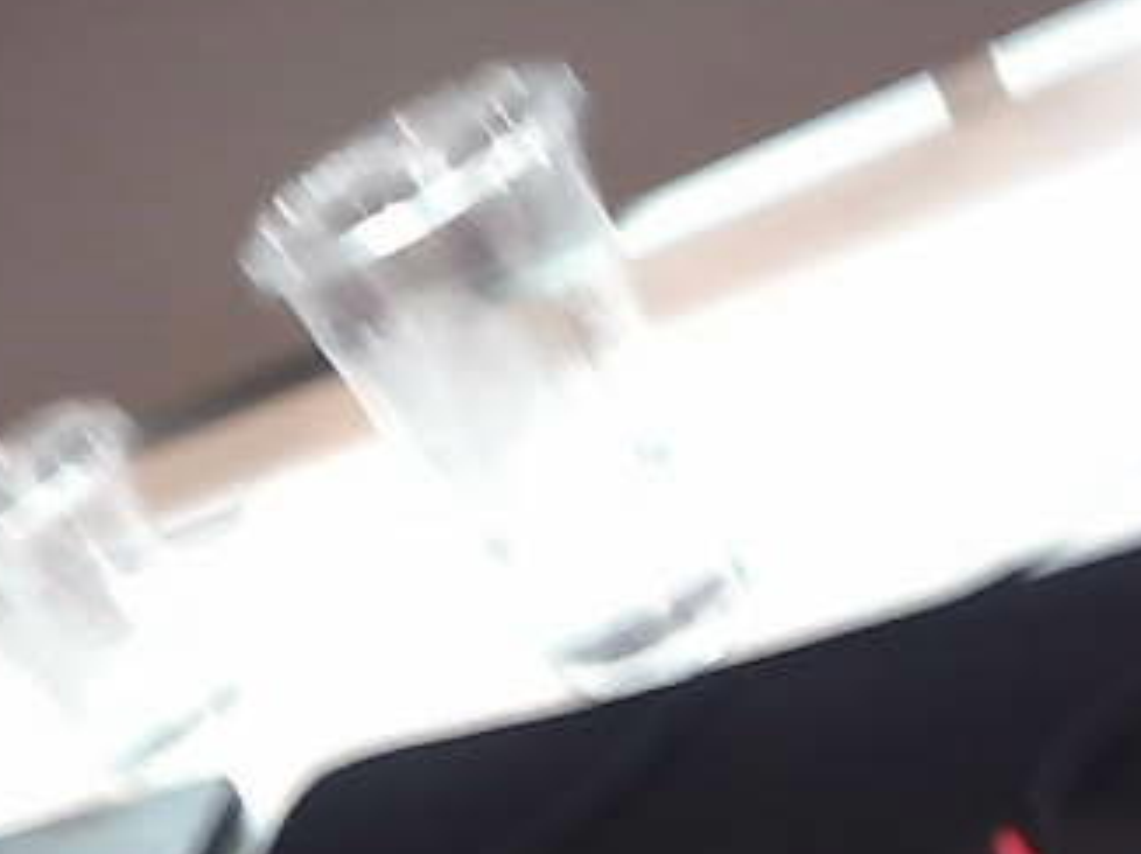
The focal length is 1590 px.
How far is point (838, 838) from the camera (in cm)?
34.2
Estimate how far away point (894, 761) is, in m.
0.352
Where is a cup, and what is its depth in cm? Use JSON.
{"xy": [446, 253], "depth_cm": 37.0}
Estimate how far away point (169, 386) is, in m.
0.833
